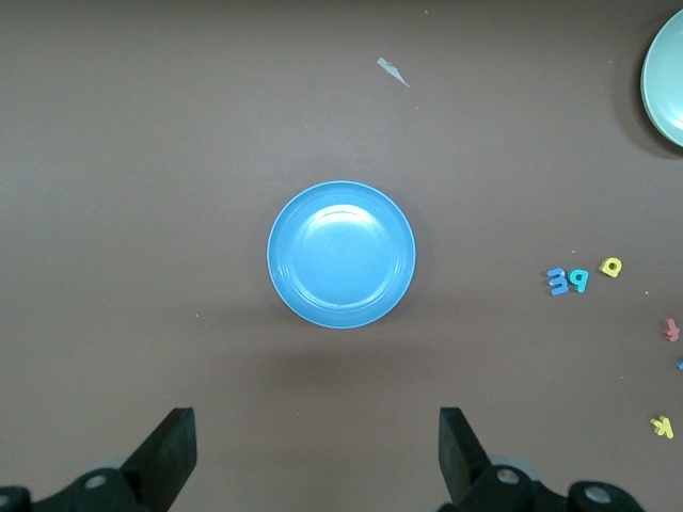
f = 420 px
Prompt: how far between the spot at pixel <315, 211> and the spot at pixel <328, 332>
I need it in cm. Format: JSON
Response: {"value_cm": 17.0}

Prompt: Estimate, in the real 3D scene, the distance from the spot at pixel <470, 80> to the spot at pixel <282, 175>. I need it in cm. Format: JSON
Response: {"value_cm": 28.4}

Prompt: Camera distance of the spot at pixel <189, 209>, in cm? Format: JSON
Response: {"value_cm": 56.8}

Prompt: How much distance separates the camera from the spot at pixel <588, 195>, in cm? Format: JSON
Response: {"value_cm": 57.2}

Prompt: Can you measure the spot at pixel <189, 209> to the spot at pixel <445, 58>, in cm? Format: JSON
Response: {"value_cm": 40.3}

Prompt: How far is the spot at pixel <315, 211> from me, looking through this camera, in cm? Format: JSON
Response: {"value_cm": 55.9}

